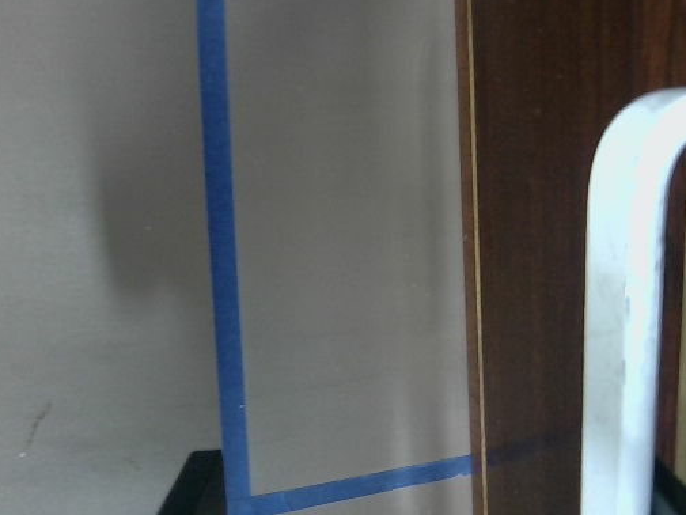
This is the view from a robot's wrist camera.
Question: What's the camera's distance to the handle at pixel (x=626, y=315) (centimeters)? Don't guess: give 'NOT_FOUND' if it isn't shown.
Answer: 11.9 centimeters

